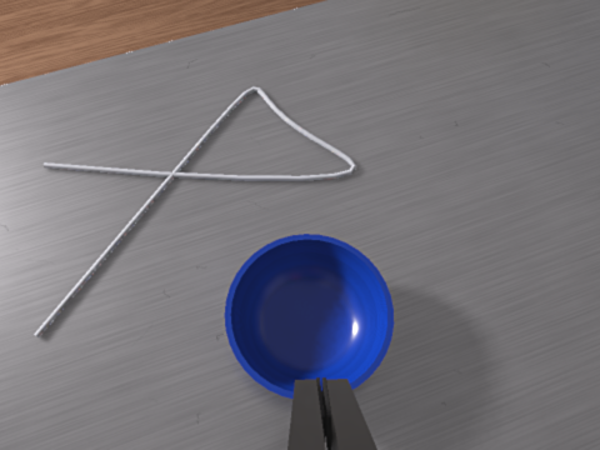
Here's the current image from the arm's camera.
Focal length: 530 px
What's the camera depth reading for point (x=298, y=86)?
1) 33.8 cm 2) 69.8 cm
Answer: 1
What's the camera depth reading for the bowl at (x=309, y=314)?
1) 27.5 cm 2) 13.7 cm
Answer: 1
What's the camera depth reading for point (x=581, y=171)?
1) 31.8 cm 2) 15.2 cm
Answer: 1
